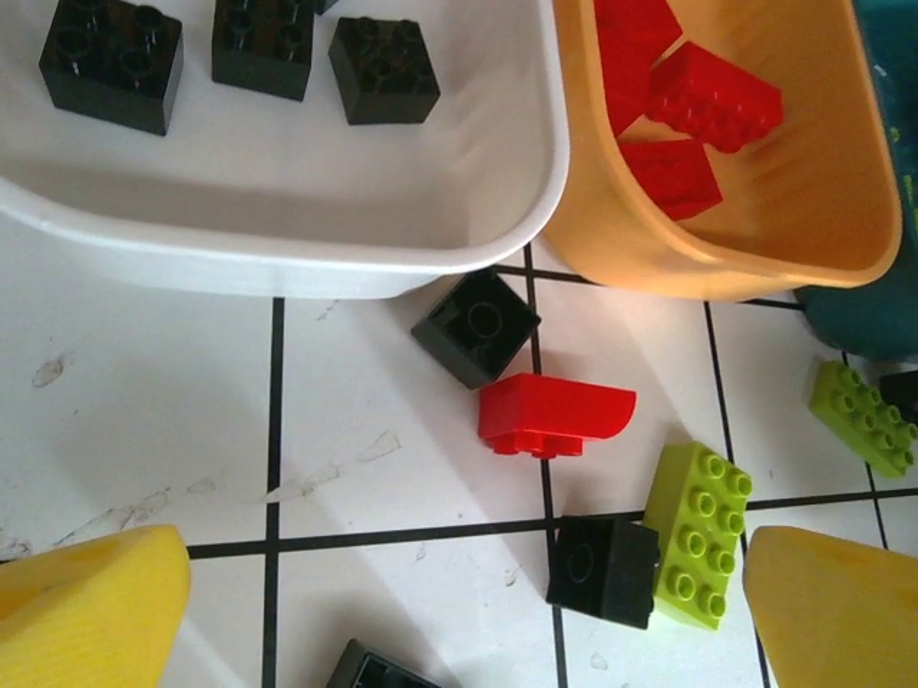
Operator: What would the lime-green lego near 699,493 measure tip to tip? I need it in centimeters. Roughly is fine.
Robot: Approximately 6 cm.
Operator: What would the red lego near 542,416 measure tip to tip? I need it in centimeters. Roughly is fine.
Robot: Approximately 5 cm.
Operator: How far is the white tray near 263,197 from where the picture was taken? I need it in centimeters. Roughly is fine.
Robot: Approximately 19 cm.
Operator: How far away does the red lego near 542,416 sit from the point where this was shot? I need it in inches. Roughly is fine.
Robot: Approximately 7 in.
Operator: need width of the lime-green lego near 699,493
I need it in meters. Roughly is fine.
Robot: Approximately 0.04 m.
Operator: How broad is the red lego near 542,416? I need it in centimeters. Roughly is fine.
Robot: Approximately 3 cm.
